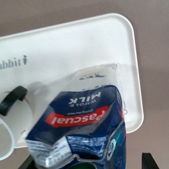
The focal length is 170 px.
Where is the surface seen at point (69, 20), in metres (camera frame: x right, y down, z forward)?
(-0.023, -0.105, 0.292)

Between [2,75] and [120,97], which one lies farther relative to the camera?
[2,75]

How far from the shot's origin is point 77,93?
17.7cm

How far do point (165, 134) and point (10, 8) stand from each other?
1.210 ft

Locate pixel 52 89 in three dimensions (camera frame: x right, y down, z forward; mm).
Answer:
(-59, 10, 333)

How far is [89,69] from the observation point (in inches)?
11.90

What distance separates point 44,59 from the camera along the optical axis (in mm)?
317

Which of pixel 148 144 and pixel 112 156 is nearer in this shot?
pixel 112 156

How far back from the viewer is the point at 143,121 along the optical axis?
0.335 metres

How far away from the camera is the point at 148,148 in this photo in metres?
0.356

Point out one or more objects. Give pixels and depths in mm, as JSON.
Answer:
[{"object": "dark blue milk carton", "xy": [85, 135], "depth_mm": 109}]

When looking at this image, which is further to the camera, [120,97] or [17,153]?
[17,153]

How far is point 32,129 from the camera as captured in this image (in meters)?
0.127

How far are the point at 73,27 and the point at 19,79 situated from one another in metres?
0.140

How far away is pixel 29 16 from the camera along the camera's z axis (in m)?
0.299

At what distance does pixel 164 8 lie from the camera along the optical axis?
266 mm

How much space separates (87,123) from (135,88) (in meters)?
0.208

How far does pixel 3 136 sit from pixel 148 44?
30.6cm
